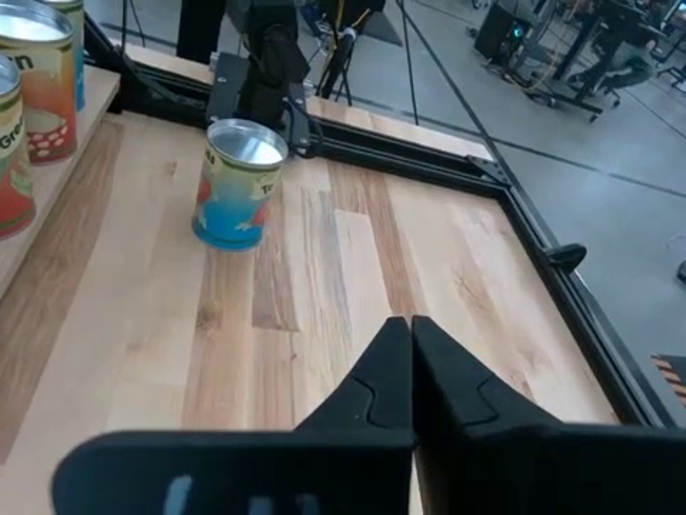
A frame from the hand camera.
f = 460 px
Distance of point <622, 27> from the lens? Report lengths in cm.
400.6 cm
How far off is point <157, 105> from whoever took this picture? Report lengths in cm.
53.8 cm
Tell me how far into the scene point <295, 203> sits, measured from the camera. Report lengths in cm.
51.5 cm
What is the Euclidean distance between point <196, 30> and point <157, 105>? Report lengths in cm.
46.1 cm
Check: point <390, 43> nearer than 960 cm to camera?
Yes
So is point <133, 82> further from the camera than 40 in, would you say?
No
